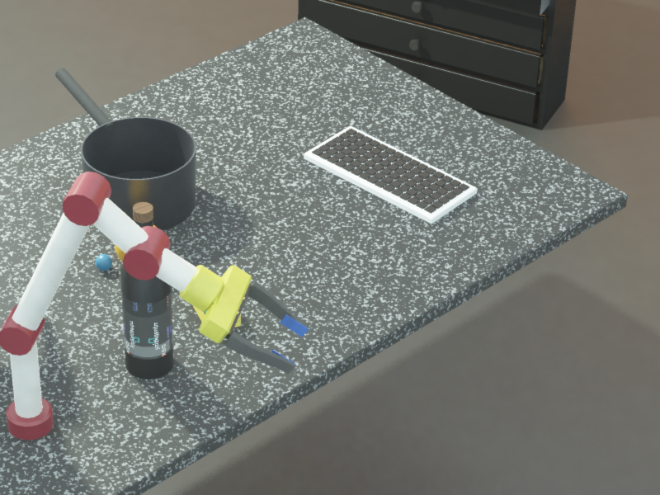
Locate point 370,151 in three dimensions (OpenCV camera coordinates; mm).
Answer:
(73, -176, 3440)

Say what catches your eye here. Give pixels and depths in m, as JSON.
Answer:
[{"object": "ball", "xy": [103, 262], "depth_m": 3.135}, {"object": "bottle", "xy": [147, 317], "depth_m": 2.857}]

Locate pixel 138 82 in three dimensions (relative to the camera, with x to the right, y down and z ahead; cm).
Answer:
(-49.5, -42.7, 483.2)

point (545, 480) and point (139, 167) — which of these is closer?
point (139, 167)

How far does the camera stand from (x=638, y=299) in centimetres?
414.2

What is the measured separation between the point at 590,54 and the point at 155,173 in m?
1.94

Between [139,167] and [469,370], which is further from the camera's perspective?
[469,370]

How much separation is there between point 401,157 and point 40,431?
0.95 metres

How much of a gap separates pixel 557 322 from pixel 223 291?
1.60 metres

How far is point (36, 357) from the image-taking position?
2749 mm

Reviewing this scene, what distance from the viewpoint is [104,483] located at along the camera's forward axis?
8.985ft

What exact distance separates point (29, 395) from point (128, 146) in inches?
28.10

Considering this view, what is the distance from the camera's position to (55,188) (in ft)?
10.98

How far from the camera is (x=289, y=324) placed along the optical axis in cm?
266.8

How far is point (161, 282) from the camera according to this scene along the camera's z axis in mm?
2831

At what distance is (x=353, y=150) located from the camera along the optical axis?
3.44 meters

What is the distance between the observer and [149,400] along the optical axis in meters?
2.89

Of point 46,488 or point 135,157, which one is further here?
point 135,157
